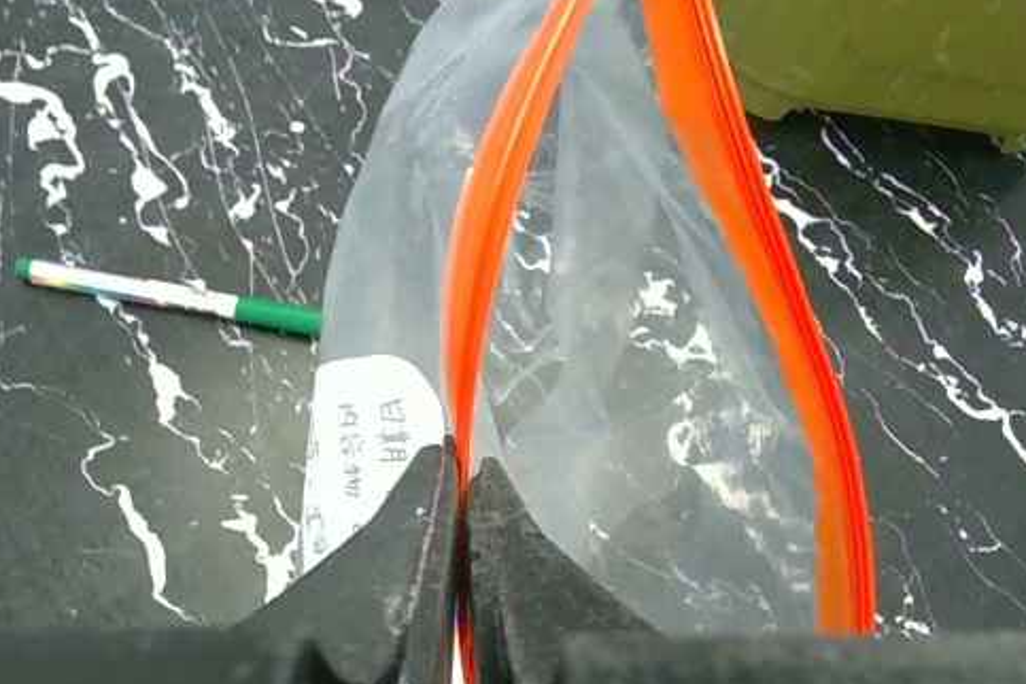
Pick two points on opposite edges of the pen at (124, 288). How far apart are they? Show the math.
Actual span ≈ 13.5 cm
Edges: (17, 270), (320, 323)
Span in pixels = √((320 - 17)² + (323 - 270)²) = 308 px
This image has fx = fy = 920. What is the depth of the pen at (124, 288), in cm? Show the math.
Distance = focal length × actual span / span in pixels = 920 × 13.5 / 308 = 40.3 cm
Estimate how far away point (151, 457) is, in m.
0.378
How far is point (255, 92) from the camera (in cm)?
46.5
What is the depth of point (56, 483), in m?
0.369
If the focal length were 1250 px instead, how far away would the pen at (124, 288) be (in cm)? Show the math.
Distance = focal length × actual span / span in pixels = 1250 × 13.5 / 308 = 54.8 cm
